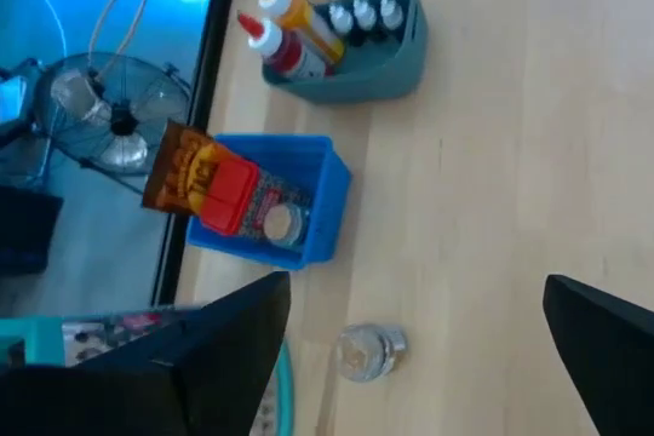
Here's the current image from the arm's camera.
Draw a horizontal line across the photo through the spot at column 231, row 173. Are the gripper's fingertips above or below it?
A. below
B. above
A
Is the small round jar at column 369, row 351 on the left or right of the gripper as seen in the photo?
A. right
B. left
B
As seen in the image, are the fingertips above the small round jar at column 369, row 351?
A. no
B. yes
B
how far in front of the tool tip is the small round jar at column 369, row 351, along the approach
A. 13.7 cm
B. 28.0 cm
A
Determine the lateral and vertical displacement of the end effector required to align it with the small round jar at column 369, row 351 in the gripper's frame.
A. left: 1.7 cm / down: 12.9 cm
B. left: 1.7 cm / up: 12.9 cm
A
